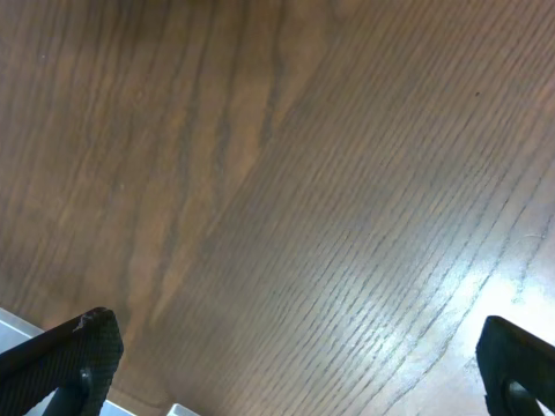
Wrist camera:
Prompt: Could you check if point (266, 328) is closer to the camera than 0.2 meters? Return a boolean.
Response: False

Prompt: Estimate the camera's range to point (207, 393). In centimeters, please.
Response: Around 26.0 centimeters.

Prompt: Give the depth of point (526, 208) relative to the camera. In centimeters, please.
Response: Estimated at 19.8 centimeters.

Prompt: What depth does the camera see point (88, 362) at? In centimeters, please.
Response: 8.5 centimeters from the camera.

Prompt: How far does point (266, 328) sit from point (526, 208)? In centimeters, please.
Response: It's about 16.8 centimeters.

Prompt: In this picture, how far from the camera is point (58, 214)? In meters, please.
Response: I'd say 0.242 meters.

